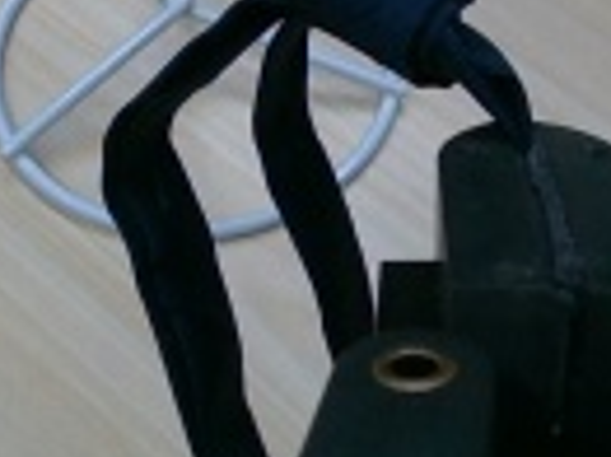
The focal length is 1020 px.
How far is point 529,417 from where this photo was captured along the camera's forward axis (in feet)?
0.276

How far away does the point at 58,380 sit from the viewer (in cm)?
29.5

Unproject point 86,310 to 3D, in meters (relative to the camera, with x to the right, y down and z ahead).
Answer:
(-0.061, 0.023, 0.304)

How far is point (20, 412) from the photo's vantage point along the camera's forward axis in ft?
0.955

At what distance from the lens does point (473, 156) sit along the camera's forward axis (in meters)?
0.116

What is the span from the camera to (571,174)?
4.23 inches

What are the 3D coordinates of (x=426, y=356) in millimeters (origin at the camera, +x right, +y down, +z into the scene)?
(9, 10, 76)

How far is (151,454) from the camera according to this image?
286 millimetres

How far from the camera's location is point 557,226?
0.300 feet

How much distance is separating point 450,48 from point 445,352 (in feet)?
0.129

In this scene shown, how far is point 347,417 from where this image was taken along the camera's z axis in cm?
7.0

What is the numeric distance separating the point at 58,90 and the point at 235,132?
0.059 m

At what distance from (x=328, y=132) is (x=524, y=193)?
0.234 metres

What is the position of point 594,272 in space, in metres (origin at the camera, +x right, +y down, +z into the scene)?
(0.024, 0.004, 0.083)

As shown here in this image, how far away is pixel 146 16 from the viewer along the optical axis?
13.91 inches
